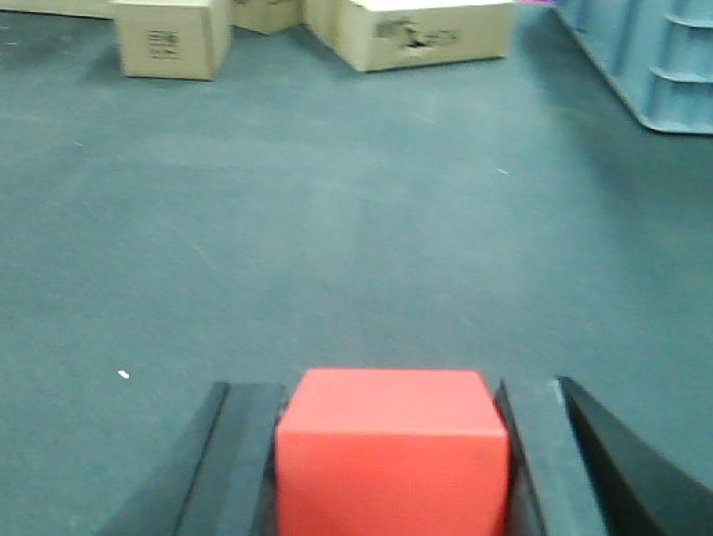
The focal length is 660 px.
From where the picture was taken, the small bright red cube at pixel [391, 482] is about 9cm away.
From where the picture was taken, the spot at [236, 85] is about 86cm away.
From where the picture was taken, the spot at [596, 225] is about 62cm away.
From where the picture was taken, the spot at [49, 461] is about 40cm away.
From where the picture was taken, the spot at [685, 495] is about 8cm away.
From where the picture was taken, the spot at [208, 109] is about 80cm away.
